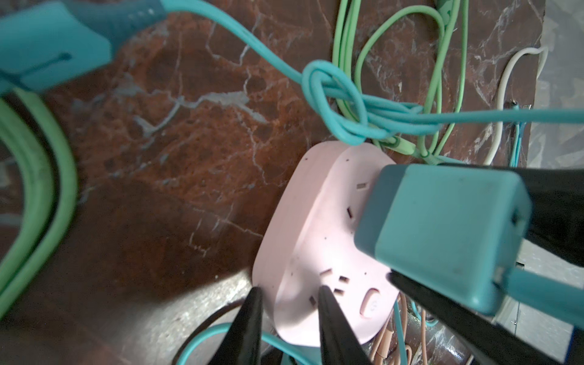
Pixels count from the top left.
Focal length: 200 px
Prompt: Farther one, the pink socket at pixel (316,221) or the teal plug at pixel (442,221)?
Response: The pink socket

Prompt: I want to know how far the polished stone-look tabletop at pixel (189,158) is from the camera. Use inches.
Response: Around 3.4 in

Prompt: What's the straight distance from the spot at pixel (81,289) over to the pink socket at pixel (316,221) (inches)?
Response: Around 3.6 in

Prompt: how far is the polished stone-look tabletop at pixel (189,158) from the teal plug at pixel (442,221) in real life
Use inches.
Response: Around 3.8 in

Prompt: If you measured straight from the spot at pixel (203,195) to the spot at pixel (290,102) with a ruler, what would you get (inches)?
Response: Around 2.4 in

